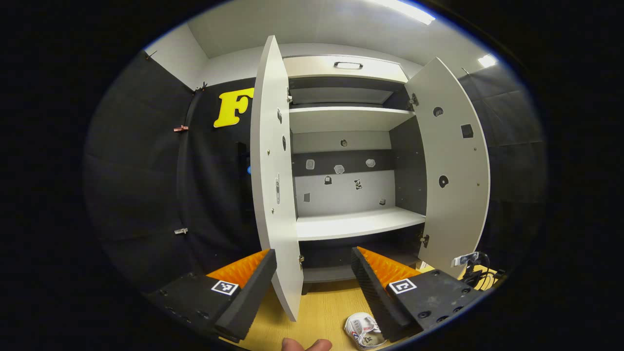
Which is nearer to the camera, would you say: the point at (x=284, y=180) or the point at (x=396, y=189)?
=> point at (x=284, y=180)
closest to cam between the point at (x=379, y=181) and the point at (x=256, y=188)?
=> point at (x=256, y=188)
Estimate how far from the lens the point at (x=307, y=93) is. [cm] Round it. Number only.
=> 61
